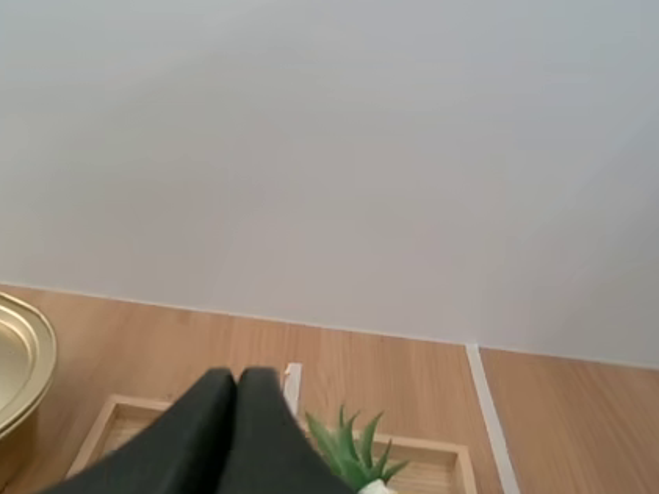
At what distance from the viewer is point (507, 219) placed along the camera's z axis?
0.520 metres

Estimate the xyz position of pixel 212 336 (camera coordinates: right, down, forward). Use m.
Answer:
(-0.106, 0.081, 0.545)

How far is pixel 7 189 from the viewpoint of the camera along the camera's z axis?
523 mm

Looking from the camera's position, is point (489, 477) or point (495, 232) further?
point (495, 232)

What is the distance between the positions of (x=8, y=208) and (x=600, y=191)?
0.512 m

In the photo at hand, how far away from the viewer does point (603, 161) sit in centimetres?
49.3

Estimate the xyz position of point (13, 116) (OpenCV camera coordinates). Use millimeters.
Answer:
(-262, -108, 488)

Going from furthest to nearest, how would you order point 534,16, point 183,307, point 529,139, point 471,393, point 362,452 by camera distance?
point 183,307
point 471,393
point 529,139
point 534,16
point 362,452

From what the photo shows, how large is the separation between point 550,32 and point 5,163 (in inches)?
17.88

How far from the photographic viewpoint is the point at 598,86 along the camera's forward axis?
0.463 metres

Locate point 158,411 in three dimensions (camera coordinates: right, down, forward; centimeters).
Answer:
(-12.1, 11.7, 42.9)

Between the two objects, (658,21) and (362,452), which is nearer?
(362,452)

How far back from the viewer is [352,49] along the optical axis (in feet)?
1.485

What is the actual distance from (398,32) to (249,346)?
0.292 m

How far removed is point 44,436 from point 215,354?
15.1 cm

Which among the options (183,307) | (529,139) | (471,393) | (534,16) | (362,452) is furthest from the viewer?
(183,307)

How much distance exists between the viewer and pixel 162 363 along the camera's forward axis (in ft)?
1.658

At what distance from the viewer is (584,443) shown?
0.490 meters

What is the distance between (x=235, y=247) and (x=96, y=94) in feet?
0.570

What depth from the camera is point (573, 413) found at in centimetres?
51.8

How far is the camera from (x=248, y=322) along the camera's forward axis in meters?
0.571

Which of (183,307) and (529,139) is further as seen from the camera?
(183,307)

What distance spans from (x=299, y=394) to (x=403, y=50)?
0.282 m
